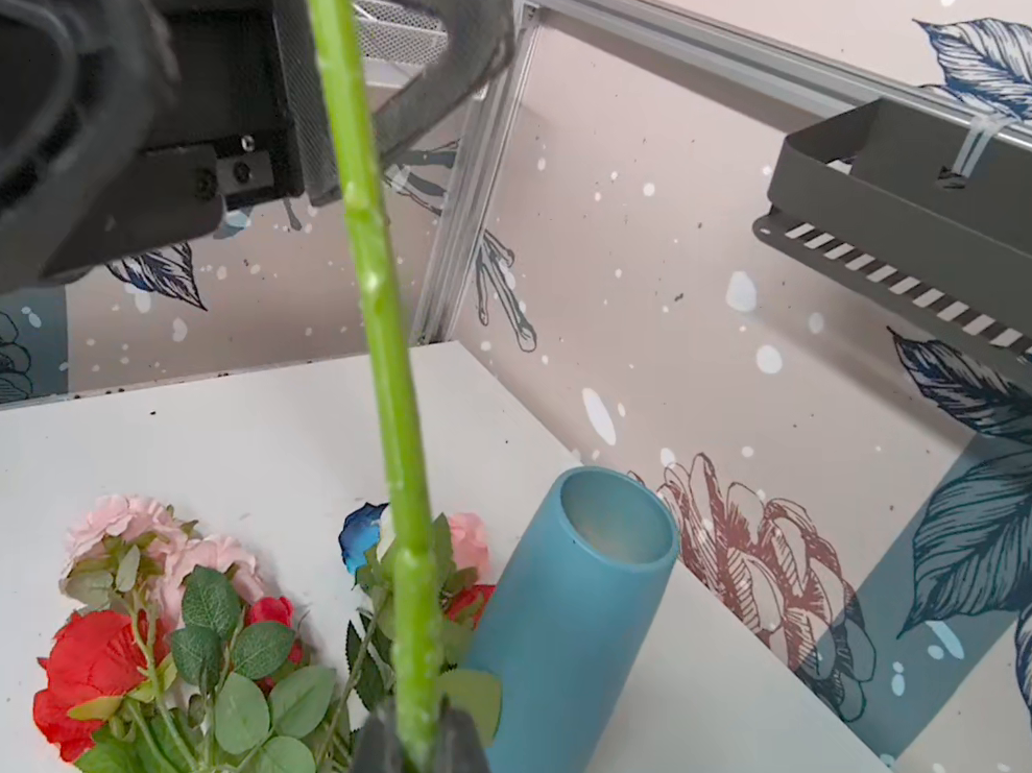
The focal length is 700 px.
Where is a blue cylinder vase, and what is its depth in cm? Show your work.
Location: (571, 609)
Edge pixels: (484, 612), (627, 675)
Apparent span = √((627 - 484)² + (675 - 612)²) = 156 px
Physical span ≈ 8.2 cm
Depth = focal length · physical span / apparent span = 700 · 8.2 / 156 = 36.8 cm
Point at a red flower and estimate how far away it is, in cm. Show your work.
Location: (91, 666)
Edge pixels: (50, 653), (112, 701)
Apparent span = √((112 - 50)² + (701 - 653)²) = 78 px
Physical span ≈ 4.4 cm
Depth = focal length · physical span / apparent span = 700 · 4.4 / 78 = 39.5 cm
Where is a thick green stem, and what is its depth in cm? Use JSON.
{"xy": [362, 179], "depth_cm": 8.0}
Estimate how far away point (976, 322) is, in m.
0.369
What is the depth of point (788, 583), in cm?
62.8
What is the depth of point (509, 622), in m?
0.393
